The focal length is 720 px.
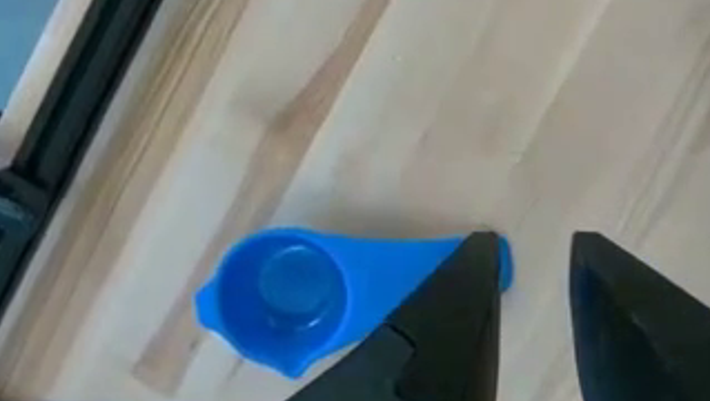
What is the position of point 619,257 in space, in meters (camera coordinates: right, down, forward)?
(0.035, 0.008, 0.091)

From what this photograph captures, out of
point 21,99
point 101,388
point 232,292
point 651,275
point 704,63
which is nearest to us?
point 651,275

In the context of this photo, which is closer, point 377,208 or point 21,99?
point 377,208

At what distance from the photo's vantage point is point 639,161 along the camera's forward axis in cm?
31.2

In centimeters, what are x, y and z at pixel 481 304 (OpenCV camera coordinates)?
(1.4, 1.1, 8.0)

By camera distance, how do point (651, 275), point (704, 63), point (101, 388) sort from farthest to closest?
point (101, 388), point (704, 63), point (651, 275)

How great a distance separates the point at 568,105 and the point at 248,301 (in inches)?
6.73

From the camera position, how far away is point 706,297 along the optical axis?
12.35 inches

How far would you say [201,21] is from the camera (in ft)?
1.15

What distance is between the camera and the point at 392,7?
328mm

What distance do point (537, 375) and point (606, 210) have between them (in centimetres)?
8.5

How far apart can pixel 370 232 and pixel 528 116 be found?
0.09m

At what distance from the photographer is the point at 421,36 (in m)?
0.33

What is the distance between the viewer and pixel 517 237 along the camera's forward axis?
330 mm

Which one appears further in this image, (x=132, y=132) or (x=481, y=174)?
(x=132, y=132)

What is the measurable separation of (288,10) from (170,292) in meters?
0.15

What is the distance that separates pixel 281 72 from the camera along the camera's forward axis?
1.133 ft

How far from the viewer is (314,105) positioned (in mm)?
344

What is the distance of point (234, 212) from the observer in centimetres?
36.1

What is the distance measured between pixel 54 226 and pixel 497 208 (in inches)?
8.57

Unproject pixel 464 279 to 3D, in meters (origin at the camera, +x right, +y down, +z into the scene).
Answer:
(0.013, 0.009, 0.087)

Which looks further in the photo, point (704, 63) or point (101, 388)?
point (101, 388)
